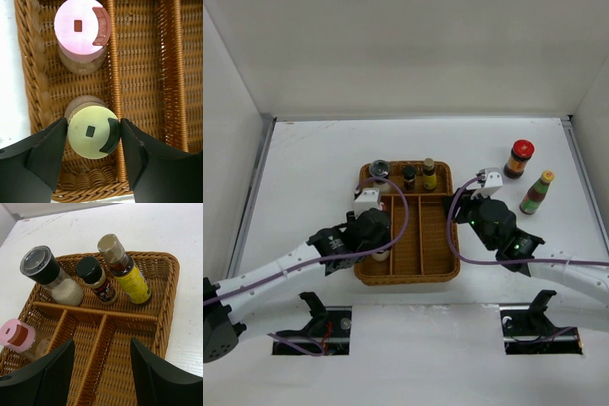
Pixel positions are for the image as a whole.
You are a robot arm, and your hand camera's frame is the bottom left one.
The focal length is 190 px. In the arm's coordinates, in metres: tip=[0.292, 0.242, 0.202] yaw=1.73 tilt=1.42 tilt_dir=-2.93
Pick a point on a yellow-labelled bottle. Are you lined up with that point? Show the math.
Yellow-labelled bottle: pixel (124, 269)
Going straight down, the gripper lands at: (146, 384)
Offset right in the picture ≈ 0.008 m (measured parallel to the ground, though from here the point appears left of the landing spot)
Offset up in the picture ≈ 0.131 m
Picture right, in the arm's axes = (cos(yaw), sin(yaw)) = (cos(1.73), sin(1.73)) = (-0.159, 0.987)
Picture up, in the arm's axes = (-sin(yaw), cos(yaw)) = (-0.987, -0.159)
Move = offset right * picture right + offset up * picture up = 0.008 * (-0.159, 0.987) + 0.131 * (-0.987, -0.159) = (-0.131, -0.013) m
Goal = tip + move = (0.292, 0.242) + (-0.131, -0.013) = (0.161, 0.229) m
Distance to move = sqrt((-0.131)^2 + (-0.013)^2) = 0.132 m
Lined up (within 0.02 m)? 0.132 >= 0.02, so no
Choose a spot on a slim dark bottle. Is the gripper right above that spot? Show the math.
Slim dark bottle: pixel (95, 278)
Going straight down, the gripper lands at: (146, 384)
Offset right in the picture ≈ -0.045 m
Offset up in the picture ≈ 0.149 m
Picture right, in the arm's axes = (cos(yaw), sin(yaw)) = (cos(1.73), sin(1.73)) = (-0.159, 0.987)
Picture up, in the arm's axes = (-sin(yaw), cos(yaw)) = (-0.987, -0.159)
Move = offset right * picture right + offset up * picture up = -0.045 * (-0.159, 0.987) + 0.149 * (-0.987, -0.159) = (-0.140, -0.068) m
Goal = tip + move = (0.292, 0.242) + (-0.140, -0.068) = (0.152, 0.174) m
Distance to move = sqrt((-0.140)^2 + (-0.068)^2) = 0.156 m
Lined up (within 0.02 m)? 0.156 >= 0.02, so no
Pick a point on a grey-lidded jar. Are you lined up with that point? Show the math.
Grey-lidded jar: pixel (46, 269)
Going straight down, the gripper lands at: (146, 384)
Offset right in the picture ≈ -0.118 m
Offset up in the picture ≈ 0.165 m
Picture right, in the arm's axes = (cos(yaw), sin(yaw)) = (cos(1.73), sin(1.73)) = (-0.159, 0.987)
Picture up, in the arm's axes = (-sin(yaw), cos(yaw)) = (-0.987, -0.159)
Move = offset right * picture right + offset up * picture up = -0.118 * (-0.159, 0.987) + 0.165 * (-0.987, -0.159) = (-0.144, -0.143) m
Goal = tip + move = (0.292, 0.242) + (-0.144, -0.143) = (0.148, 0.099) m
Distance to move = sqrt((-0.144)^2 + (-0.143)^2) = 0.203 m
Lined up (within 0.02 m)? 0.203 >= 0.02, so no
